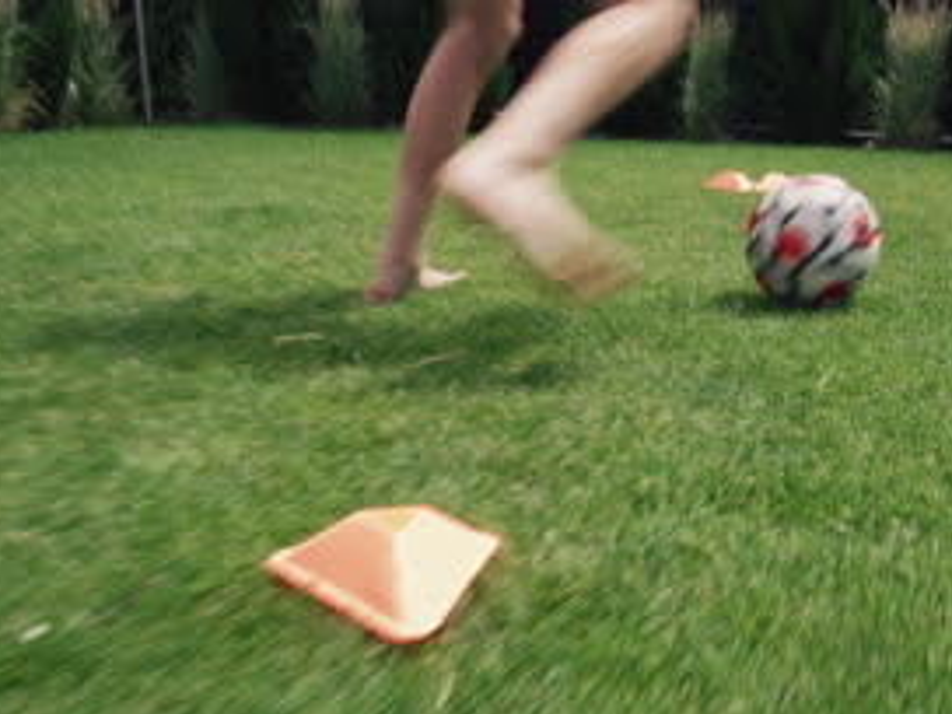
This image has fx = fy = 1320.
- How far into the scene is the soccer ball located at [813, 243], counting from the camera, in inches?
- Roughly 81.6 in from the viewpoint.
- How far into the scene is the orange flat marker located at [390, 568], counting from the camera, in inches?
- Roughly 42.8 in from the viewpoint.
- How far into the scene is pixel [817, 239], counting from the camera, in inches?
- Roughly 81.2 in from the viewpoint.
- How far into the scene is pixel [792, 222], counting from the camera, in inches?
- Roughly 80.3 in from the viewpoint.
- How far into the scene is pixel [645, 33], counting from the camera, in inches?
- Roughly 65.1 in from the viewpoint.
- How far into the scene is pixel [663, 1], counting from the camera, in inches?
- Roughly 66.5 in from the viewpoint.
